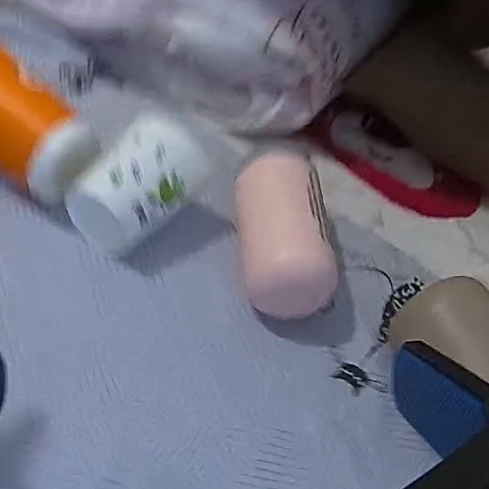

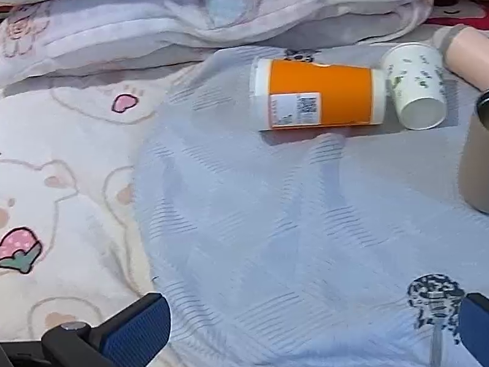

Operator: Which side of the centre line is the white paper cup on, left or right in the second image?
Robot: Right
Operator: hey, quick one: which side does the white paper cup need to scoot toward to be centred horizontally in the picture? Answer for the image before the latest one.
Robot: Right
